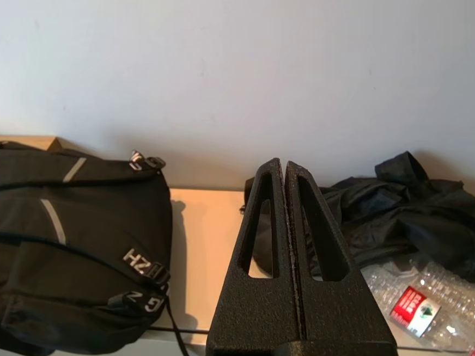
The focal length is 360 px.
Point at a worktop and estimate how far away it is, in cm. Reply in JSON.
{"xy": [202, 227], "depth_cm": 75.0}
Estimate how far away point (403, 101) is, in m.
0.623
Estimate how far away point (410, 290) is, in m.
0.600
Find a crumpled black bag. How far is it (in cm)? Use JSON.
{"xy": [411, 222], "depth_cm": 58.7}
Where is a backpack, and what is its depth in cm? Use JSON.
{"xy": [30, 238], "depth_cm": 46.3}
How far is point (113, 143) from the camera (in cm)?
75.4
